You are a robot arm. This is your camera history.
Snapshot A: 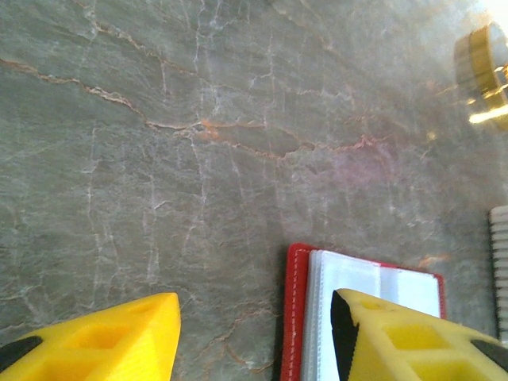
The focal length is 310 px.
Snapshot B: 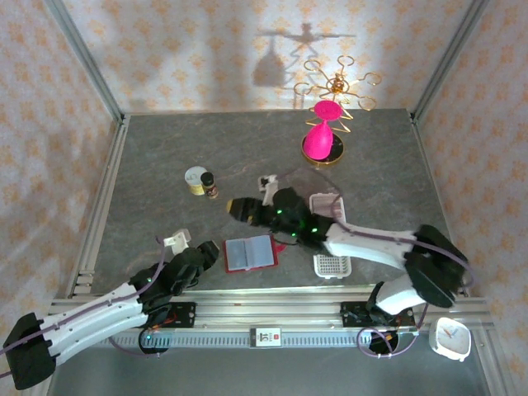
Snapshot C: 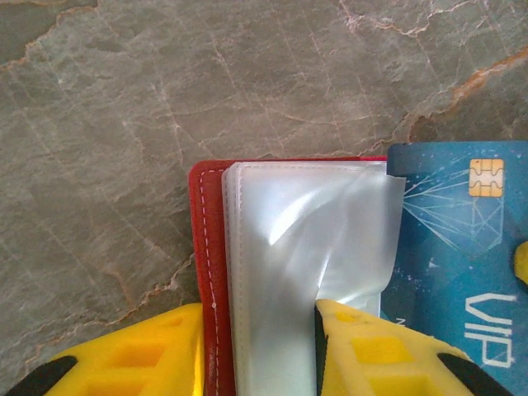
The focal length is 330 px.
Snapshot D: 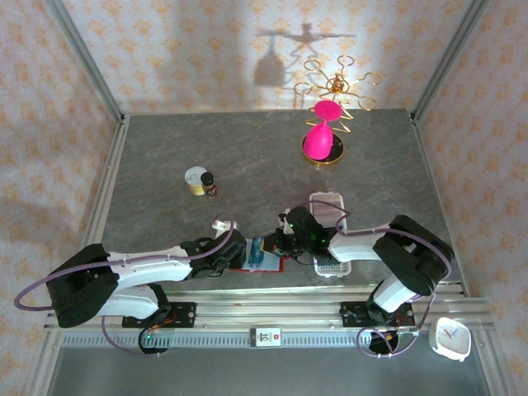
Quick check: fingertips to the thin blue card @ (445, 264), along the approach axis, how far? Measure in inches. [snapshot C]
0.4 in
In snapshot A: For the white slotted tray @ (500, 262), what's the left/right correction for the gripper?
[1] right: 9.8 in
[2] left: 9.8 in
1
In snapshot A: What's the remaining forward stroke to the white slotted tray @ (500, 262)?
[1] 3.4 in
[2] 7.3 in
2
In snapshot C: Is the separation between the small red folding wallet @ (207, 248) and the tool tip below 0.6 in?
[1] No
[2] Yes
1
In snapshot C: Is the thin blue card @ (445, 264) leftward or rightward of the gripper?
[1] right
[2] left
1
